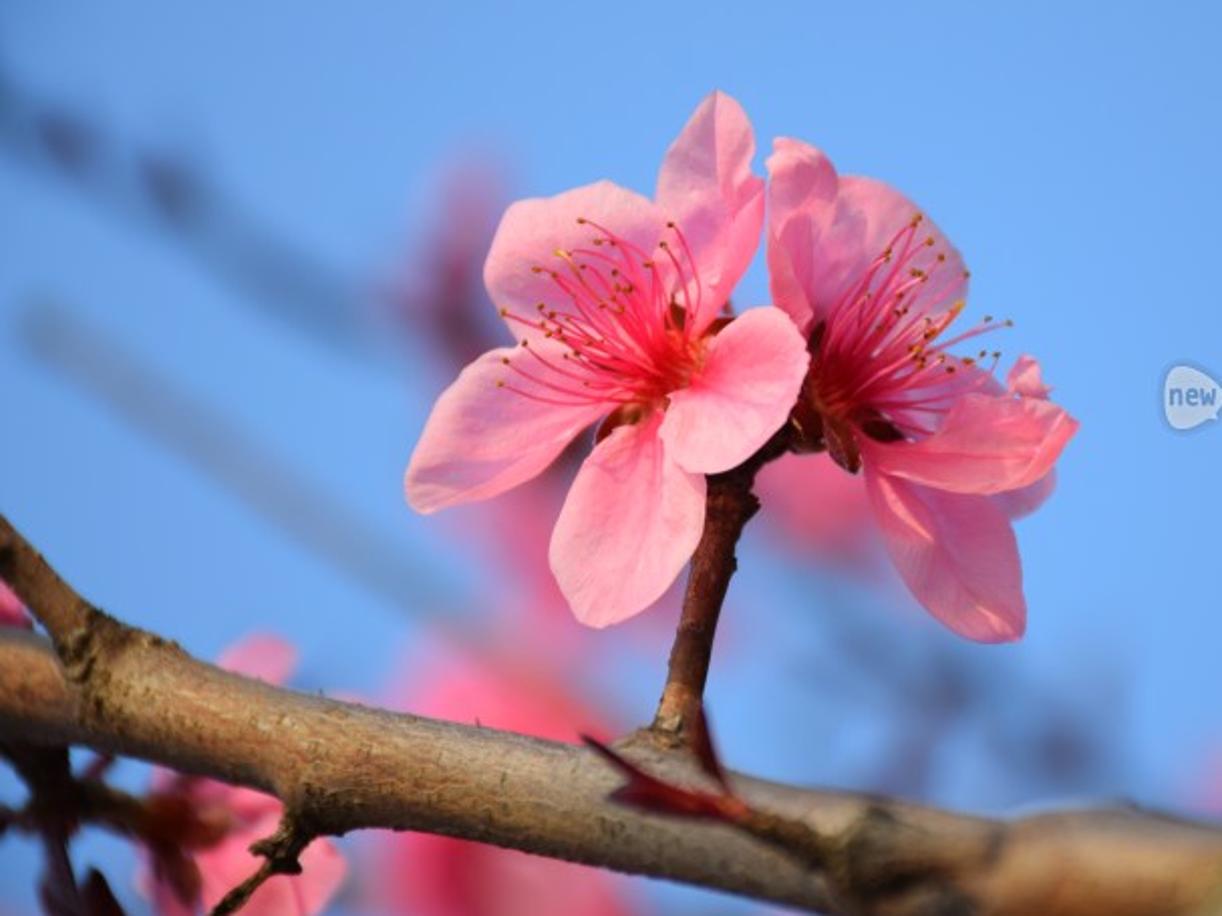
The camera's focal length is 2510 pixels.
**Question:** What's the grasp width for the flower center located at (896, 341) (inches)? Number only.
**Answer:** 0.6

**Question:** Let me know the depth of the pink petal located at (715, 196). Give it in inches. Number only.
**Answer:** 6.9

